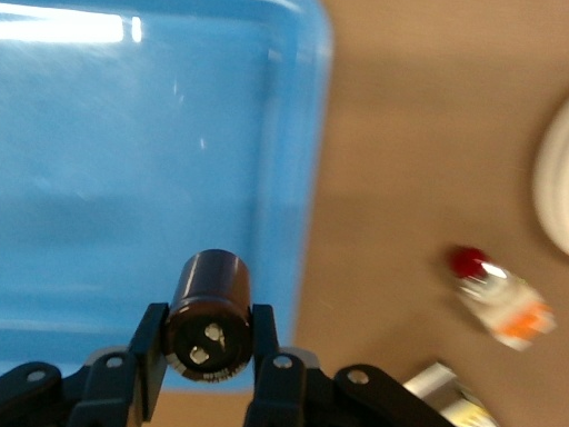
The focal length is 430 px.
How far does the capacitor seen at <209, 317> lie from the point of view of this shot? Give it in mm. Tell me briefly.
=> The capacitor seen at <209, 317> lies at roughly 135 millimetres from the camera.
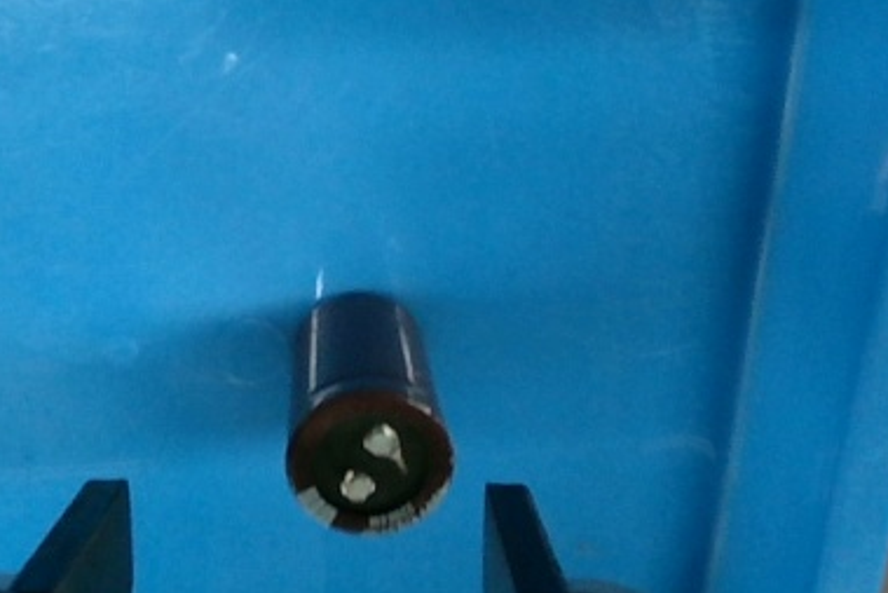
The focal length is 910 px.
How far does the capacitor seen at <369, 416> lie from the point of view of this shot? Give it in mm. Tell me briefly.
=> The capacitor seen at <369, 416> lies at roughly 155 millimetres from the camera.
